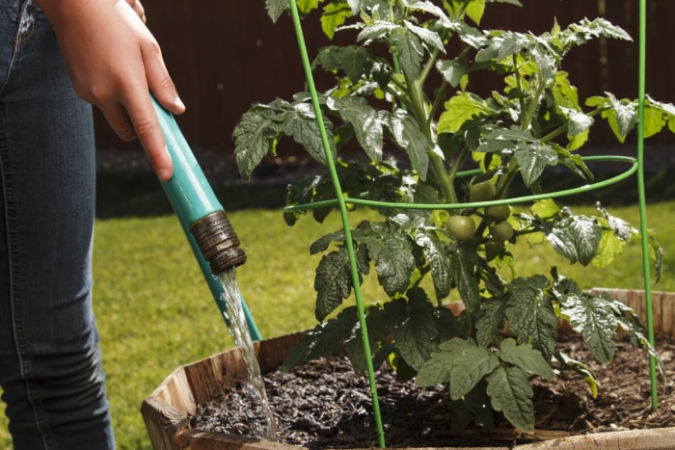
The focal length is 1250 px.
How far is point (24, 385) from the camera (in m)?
1.35
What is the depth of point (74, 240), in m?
1.36
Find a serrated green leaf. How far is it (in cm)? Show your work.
Location: (532, 313)
Opposite edges: (522, 277), (546, 358)
Apparent size = sqrt((546 - 522)^2 + (358 - 277)^2) = 84 px
Real size ≈ 8.2 cm
Depth = focal length * real size / apparent size = 1250 * 8.2 / 84 = 122.0 cm
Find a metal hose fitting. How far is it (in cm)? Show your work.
Location: (218, 242)
Opposite edges: (204, 216), (231, 267)
Apparent size = sqrt((231 - 204)^2 + (267 - 216)^2) = 58 px
Real size ≈ 4.9 cm
Depth = focal length * real size / apparent size = 1250 * 4.9 / 58 = 105.6 cm
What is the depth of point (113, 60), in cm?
108.2
